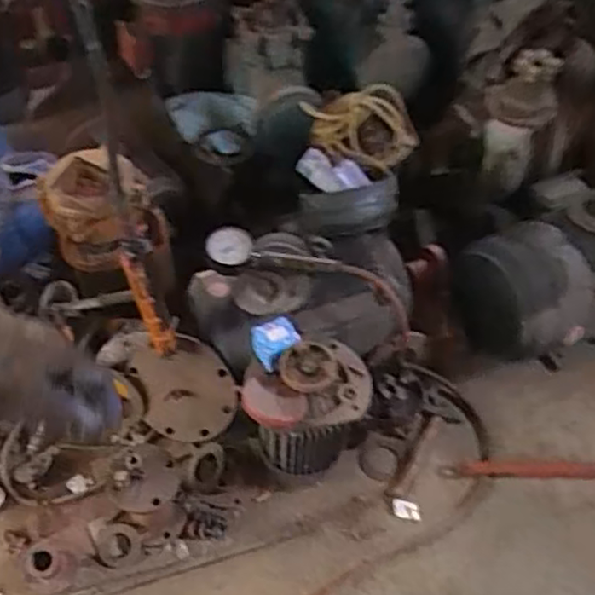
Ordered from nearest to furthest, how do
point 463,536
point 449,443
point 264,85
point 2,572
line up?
point 2,572
point 463,536
point 449,443
point 264,85

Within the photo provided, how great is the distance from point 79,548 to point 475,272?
1.088 metres

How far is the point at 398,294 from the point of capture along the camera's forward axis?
1.534 metres

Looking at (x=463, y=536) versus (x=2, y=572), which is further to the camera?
(x=463, y=536)

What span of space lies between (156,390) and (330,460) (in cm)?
41.5

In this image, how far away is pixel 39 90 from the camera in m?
2.182

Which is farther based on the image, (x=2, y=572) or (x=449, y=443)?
(x=449, y=443)

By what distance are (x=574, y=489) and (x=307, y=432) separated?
0.674 metres

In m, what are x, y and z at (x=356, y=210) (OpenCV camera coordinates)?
(0.123, -0.181, 1.537)

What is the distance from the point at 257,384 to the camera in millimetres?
1231

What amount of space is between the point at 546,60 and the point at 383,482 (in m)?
1.022

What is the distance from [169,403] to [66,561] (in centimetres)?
40.8

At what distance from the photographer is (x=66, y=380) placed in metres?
0.514

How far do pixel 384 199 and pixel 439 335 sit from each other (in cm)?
36.2

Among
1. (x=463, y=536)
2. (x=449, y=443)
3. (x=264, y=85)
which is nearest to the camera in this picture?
(x=463, y=536)

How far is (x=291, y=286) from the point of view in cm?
139.3

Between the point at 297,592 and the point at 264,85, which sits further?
the point at 264,85

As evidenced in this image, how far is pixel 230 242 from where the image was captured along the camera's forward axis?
4.576ft

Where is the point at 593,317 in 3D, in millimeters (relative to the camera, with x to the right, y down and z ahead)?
(687, 60, 1677)

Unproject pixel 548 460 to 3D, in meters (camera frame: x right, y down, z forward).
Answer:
(0.571, 0.380, 1.564)

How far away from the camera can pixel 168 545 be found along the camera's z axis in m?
1.341

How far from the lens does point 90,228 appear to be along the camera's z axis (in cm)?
137.0

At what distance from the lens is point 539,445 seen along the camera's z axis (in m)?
1.598
